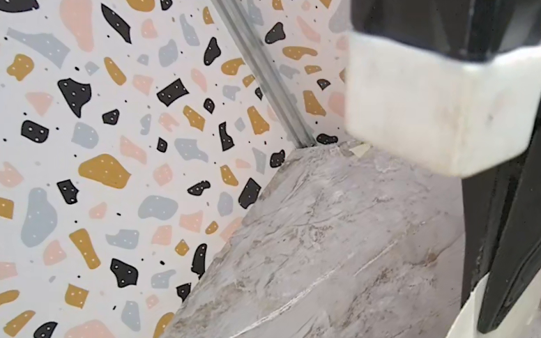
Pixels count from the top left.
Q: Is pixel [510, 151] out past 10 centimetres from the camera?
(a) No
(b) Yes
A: (a) No
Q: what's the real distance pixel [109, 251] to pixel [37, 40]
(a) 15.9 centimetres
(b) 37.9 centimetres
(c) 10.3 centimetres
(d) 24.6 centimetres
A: (d) 24.6 centimetres
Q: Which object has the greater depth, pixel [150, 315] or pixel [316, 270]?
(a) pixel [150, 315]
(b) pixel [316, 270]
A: (a) pixel [150, 315]
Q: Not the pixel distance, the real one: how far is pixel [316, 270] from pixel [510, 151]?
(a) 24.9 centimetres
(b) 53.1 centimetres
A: (b) 53.1 centimetres
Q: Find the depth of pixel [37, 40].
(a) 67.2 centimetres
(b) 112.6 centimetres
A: (a) 67.2 centimetres
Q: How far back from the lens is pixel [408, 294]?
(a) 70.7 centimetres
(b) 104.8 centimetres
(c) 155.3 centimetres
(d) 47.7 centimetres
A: (d) 47.7 centimetres
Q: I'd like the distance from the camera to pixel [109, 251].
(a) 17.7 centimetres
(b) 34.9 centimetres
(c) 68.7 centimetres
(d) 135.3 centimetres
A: (c) 68.7 centimetres
